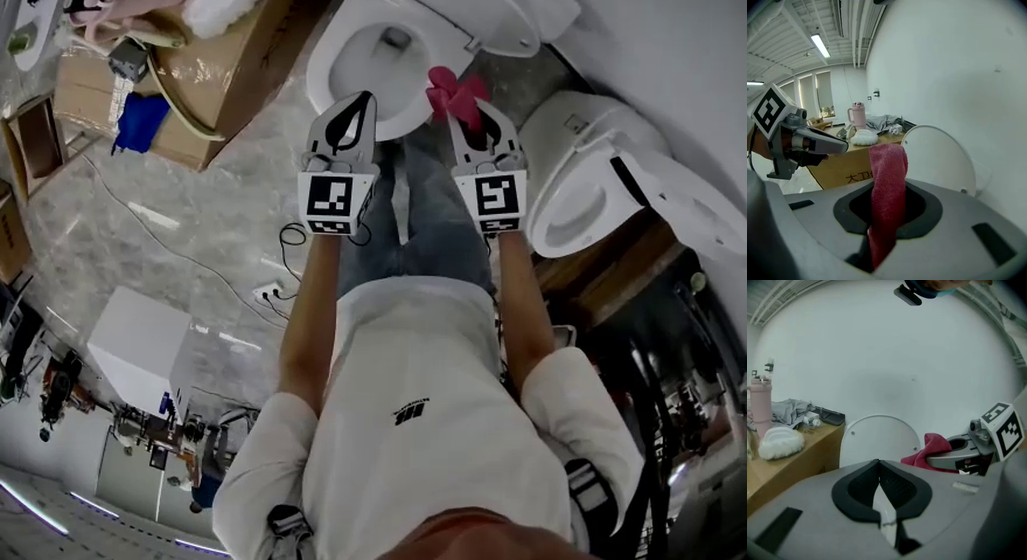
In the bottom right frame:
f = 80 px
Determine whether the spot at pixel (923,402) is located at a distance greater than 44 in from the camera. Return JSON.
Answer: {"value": false}
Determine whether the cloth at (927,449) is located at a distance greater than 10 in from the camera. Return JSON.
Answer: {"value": false}
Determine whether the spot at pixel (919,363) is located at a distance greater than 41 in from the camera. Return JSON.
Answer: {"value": false}
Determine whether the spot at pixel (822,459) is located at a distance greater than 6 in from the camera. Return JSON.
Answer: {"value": true}
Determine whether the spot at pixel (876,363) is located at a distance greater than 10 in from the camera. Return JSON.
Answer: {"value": true}
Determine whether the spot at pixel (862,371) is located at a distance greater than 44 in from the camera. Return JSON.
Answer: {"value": false}
